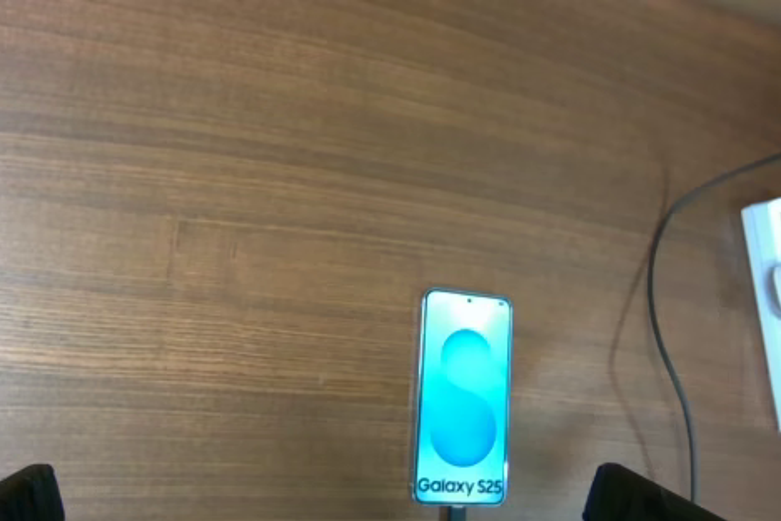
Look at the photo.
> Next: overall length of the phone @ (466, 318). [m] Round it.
About 0.15 m
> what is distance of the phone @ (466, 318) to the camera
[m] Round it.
About 0.38 m
